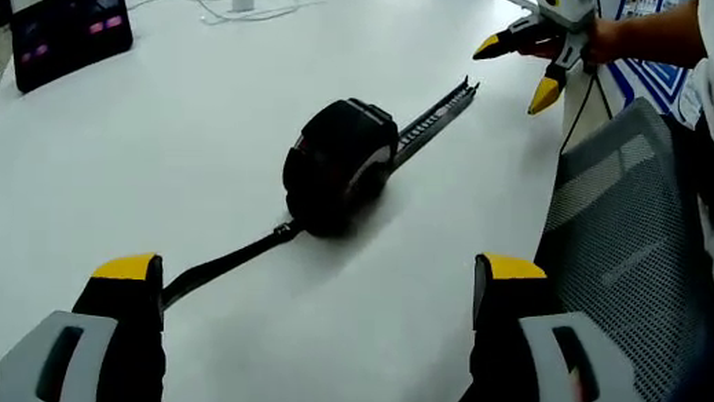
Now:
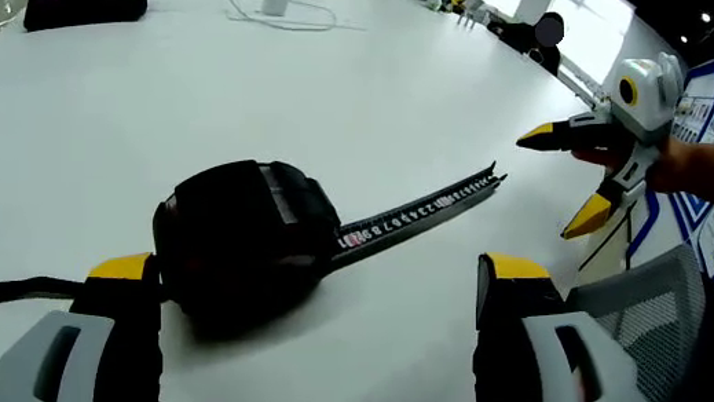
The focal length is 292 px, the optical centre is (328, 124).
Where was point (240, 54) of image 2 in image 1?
[238, 50]
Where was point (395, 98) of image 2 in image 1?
[373, 50]
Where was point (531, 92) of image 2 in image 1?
[477, 14]
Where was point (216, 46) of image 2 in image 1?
[214, 49]
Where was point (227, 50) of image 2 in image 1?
[225, 50]
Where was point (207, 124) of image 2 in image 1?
[248, 109]
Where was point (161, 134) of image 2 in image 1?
[217, 127]
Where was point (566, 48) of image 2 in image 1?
out of view
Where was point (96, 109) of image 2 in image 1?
[146, 129]
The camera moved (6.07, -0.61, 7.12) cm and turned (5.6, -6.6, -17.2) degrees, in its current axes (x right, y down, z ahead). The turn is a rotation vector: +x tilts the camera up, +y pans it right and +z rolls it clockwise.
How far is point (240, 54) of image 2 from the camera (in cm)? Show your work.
Same point in image 1: (238, 50)
Lens distortion: small
With the camera's turn undone = (238, 50) rotated by (-5.6, 6.6, 17.2) degrees = (295, 64)
Parallax in x = 295 - 240 = 55 px
Pixels from centre = 295 - 328 = -33 px
Depth = (focal length * move right - pixels from centre * move ahead) / parallax = (292 * 6.07 - (-33) * 7.12) / 55 = (1772.44 - (-234.96)) / 55 = 2007.4 / 55 = 36.5 cm
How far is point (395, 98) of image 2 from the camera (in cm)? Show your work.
Same point in image 1: (373, 50)
Lens distortion: small
With the camera's turn undone = (373, 50) rotated by (-5.6, 6.6, 17.2) degrees = (423, 99)
Parallax in x = 423 - 395 = 28 px
Pixels from centre = 423 - 328 = 95 px
Depth = (focal length * move right - pixels from centre * move ahead) / parallax = (292 * 6.07 - 95 * 7.12) / 28 = (1772.44 - 676.4) / 28 = 1096.04 / 28 = 39.1 cm
